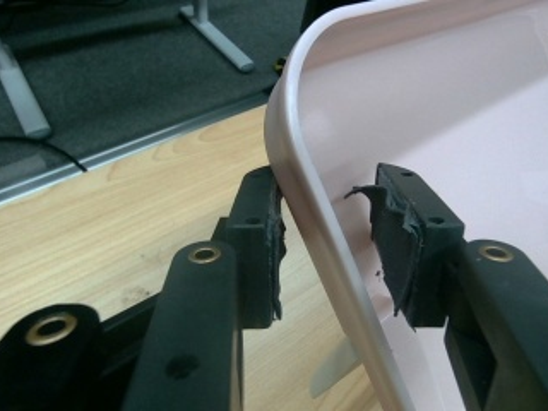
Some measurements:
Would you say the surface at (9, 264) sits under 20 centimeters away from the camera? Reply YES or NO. NO
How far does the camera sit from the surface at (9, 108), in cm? 128.0 centimeters
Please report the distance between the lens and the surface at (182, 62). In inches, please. 60.1 inches
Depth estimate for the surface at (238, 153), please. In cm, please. 35.8 centimeters
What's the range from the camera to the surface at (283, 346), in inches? 9.9 inches
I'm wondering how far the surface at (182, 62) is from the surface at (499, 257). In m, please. 1.621 meters
